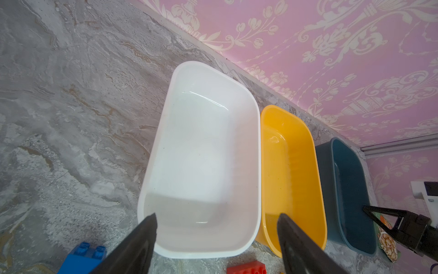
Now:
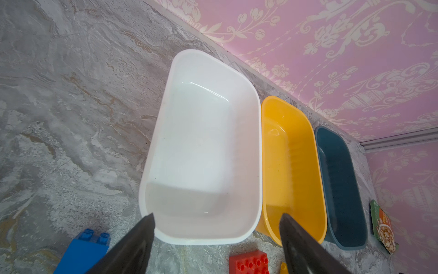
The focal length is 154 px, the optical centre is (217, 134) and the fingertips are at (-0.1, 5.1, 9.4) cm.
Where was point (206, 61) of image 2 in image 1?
[206, 72]
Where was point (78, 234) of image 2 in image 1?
[74, 247]
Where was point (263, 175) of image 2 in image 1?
[261, 185]
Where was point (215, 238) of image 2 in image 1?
[214, 251]
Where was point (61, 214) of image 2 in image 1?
[57, 228]
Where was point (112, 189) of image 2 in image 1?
[109, 201]
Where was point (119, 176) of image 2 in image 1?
[117, 187]
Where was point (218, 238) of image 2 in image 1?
[217, 251]
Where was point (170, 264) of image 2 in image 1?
out of view
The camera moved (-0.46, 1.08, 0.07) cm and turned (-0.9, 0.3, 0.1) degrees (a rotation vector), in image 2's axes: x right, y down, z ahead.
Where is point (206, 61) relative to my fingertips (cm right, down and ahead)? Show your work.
In image 1: (206, 72)
Lens distortion: small
Corrected for the turn = (206, 72) rotated by (0.9, -0.3, -0.1) degrees = (205, 69)
Disparity in y = 69 - 61 = 8 px, too small to triangulate
Depth ~ 25.4 cm
Right of the camera ~ -1.8 cm
Down from the camera ~ -11.2 cm
Offset = (right, down, depth) - fingertips = (-1.8, -11.2, 25.4) - (-0.1, 5.1, 9.4) = (-1.7, -16.3, 16.0) cm
Between the fingers? no
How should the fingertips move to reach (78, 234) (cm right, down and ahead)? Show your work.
In image 1: (74, 247)
Lens distortion: small
Corrected for the turn = (74, 247) rotated by (0.9, -0.3, -0.1) degrees = (74, 244)
Disparity in y = 244 - 234 = 10 px
Pixels from centre = 244 - 134 = 110 px
Depth = (focal length * move down - pixels from centre * move ahead) / disparity = (154 * 1.08 - 110 * 0.07) / 10 = (166.32 - 7.7) / 10 = 158.62 / 10 = 15.9 cm
Right of the camera ~ -14.4 cm
Down from the camera ~ 9.7 cm
Offset = (right, down, depth) - fingertips = (-14.4, 9.7, 15.9) - (-0.1, 5.1, 9.4) = (-14.3, 4.6, 6.5) cm
Between the fingers? no
